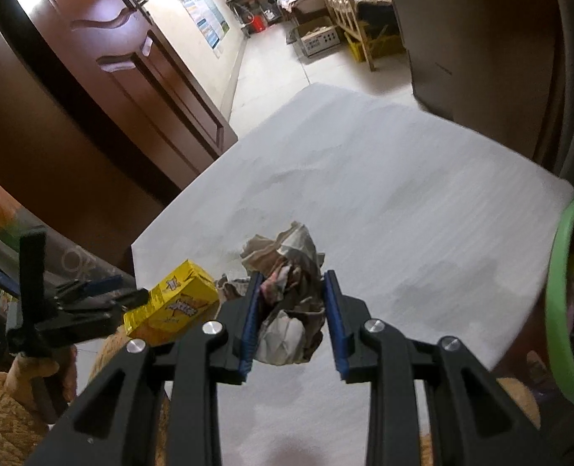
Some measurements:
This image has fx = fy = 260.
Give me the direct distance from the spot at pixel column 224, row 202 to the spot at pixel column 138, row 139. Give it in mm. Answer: 361 millimeters.
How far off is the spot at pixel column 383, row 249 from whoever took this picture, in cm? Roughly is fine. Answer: 27 centimeters.
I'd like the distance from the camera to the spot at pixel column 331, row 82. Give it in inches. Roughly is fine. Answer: 53 inches.
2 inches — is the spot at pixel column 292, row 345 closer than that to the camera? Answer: No.
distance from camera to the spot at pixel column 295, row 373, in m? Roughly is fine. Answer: 0.24 meters.
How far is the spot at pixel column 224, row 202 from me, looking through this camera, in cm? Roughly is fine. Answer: 41 centimeters.
